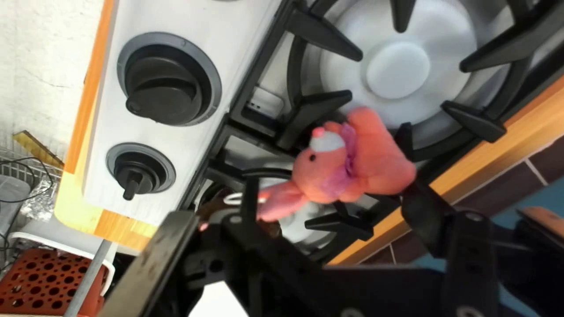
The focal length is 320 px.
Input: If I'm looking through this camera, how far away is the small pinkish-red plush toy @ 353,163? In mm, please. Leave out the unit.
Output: 154
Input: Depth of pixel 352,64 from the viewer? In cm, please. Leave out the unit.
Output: 16.3
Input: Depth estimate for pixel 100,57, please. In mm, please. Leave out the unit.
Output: 193
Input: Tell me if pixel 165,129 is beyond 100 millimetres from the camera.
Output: yes
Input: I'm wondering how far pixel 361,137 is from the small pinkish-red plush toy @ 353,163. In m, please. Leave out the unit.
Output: 0.013
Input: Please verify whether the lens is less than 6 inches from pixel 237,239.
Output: yes
